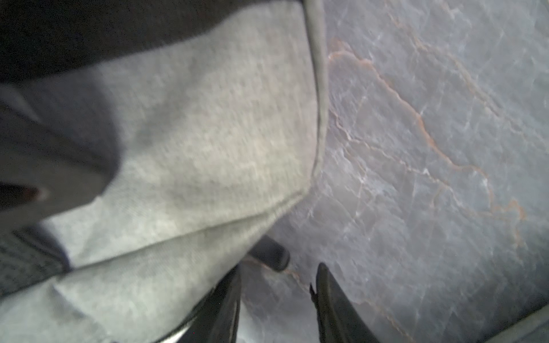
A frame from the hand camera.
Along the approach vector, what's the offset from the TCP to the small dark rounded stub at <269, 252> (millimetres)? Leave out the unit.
9
